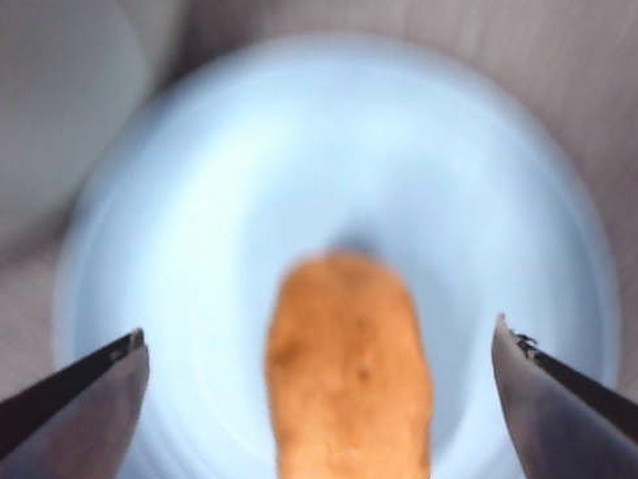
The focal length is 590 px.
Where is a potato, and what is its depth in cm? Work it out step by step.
Pixel: (349, 392)
Edge pixels: (268, 399), (432, 384)
Size in the image = √((432 - 268)² + (399 - 384)²) = 165 px
Real size ≈ 5.1 cm
Distance = focal length × real size / size in the image = 590 × 5.1 / 165 = 18.2 cm
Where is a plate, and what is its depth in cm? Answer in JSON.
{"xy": [223, 248], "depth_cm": 23.6}
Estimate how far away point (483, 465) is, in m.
0.222
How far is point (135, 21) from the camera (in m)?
0.198
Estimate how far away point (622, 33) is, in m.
0.239
